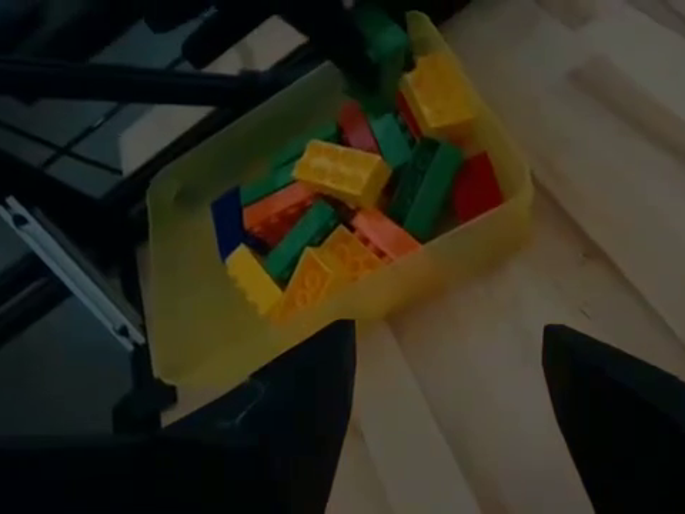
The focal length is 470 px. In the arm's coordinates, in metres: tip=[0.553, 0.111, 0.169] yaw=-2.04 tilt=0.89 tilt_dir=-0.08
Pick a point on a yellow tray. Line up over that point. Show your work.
Yellow tray: at (214, 341)
Spot straight below the gripper: (565, 418)
Error right in the picture ≈ -0.223 m
Error up in the picture ≈ 0.056 m
Picture right, in the arm's axes = (cos(yaw), sin(yaw)) = (cos(-2.04), sin(-2.04)) = (-0.452, -0.892)
Picture up, in the arm's axes = (-sin(yaw), cos(yaw)) = (0.892, -0.452)
Move = error right × picture right + error up × picture up = -0.223 × (-0.452, -0.892) + 0.056 × (0.892, -0.452) = (0.151, 0.174) m
Target = tip + move = (0.553, 0.111) + (0.151, 0.174) = (0.704, 0.285) m
Length of the move = √(0.151² + 0.174²) = 0.230 m
Lined up before moving (within 0.02 m)? 0.230 ≥ 0.02, so no
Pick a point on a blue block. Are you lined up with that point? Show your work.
Blue block: at (227, 204)
Spot straight below the gripper: (565, 418)
Error right in the picture ≈ -0.237 m
Error up in the picture ≈ 0.171 m
Picture right, in the arm's axes = (cos(yaw), sin(yaw)) = (cos(-2.04), sin(-2.04)) = (-0.452, -0.892)
Picture up, in the arm's axes = (-sin(yaw), cos(yaw)) = (0.892, -0.452)
Move = error right × picture right + error up × picture up = -0.237 × (-0.452, -0.892) + 0.171 × (0.892, -0.452) = (0.260, 0.134) m
Target = tip + move = (0.553, 0.111) + (0.260, 0.134) = (0.813, 0.245) m
Length of the move = √(0.260² + 0.134²) = 0.292 m
Lined up (within 0.02 m)? 0.292 ≥ 0.02, so no
